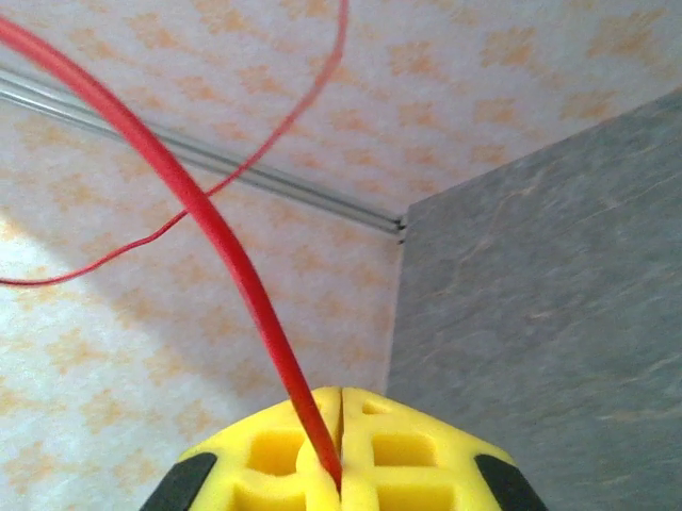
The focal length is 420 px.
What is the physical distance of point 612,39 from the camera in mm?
368

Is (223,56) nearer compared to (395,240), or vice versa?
(223,56)

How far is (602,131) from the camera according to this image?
464 millimetres

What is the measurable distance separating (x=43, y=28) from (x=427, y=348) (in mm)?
634

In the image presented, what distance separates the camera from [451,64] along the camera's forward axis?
0.428 m

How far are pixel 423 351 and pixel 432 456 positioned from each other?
22.96 inches

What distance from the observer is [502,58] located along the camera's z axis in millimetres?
408

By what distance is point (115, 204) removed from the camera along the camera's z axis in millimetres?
614

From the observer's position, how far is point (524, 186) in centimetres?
54.2

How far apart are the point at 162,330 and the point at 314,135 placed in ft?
1.196

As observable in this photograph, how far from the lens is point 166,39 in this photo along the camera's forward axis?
0.457m

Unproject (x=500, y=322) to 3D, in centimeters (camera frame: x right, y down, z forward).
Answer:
(19.3, 8.7, 51.8)

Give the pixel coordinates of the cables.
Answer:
(229, 257)

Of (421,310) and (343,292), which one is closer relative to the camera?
(421,310)

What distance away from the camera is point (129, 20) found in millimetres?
438

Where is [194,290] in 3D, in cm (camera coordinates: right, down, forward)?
(-23.5, 5.9, 64.7)

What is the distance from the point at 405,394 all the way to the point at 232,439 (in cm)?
61.2

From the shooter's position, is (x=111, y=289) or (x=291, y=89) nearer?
(x=291, y=89)
